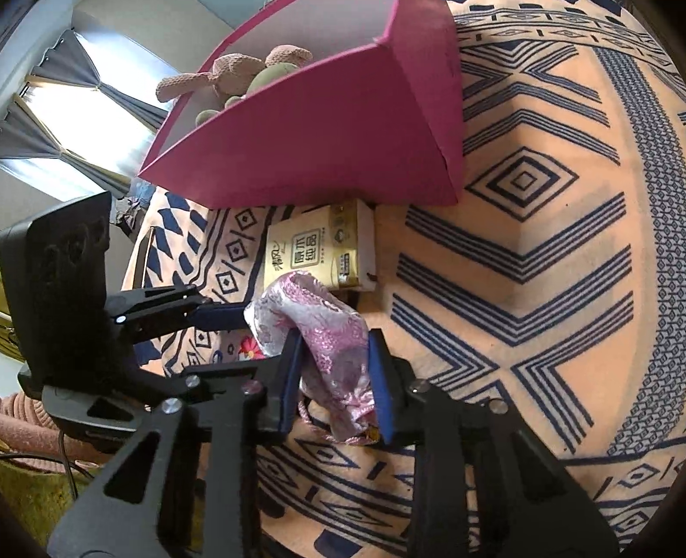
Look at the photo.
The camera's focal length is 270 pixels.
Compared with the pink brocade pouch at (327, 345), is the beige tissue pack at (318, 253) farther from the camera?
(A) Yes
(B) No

A

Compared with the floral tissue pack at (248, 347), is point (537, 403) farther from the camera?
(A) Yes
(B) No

B

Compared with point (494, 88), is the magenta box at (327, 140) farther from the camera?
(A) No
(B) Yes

A

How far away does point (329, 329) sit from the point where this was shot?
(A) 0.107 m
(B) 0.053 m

A

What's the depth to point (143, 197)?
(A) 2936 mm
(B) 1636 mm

B

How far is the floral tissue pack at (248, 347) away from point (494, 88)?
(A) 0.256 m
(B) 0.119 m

A

